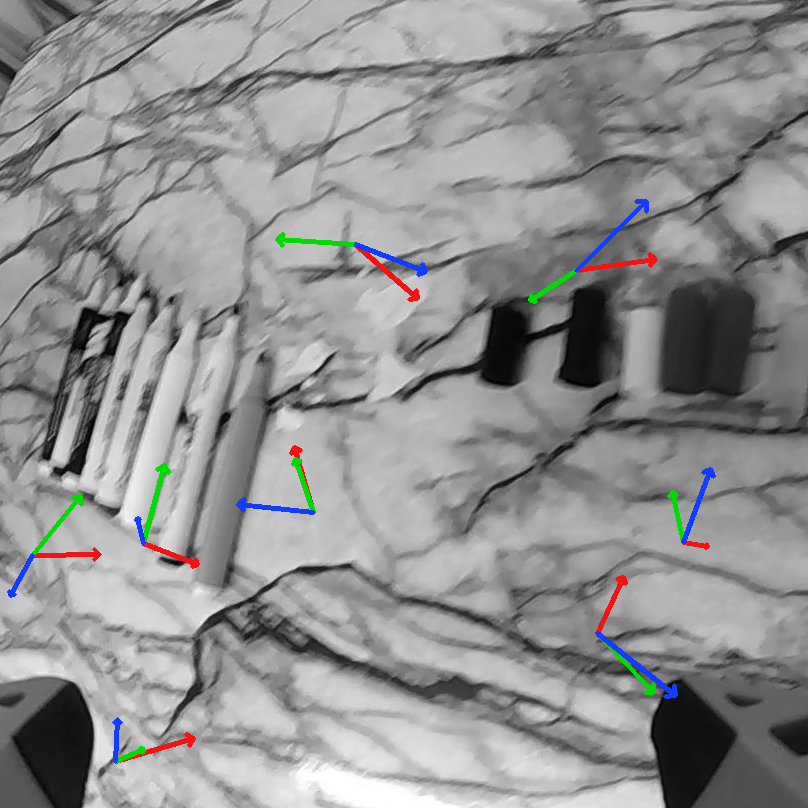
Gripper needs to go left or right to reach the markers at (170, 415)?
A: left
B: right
A
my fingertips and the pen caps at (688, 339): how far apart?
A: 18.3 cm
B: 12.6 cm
A
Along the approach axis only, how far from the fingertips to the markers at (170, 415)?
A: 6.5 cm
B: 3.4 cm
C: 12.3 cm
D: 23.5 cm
D
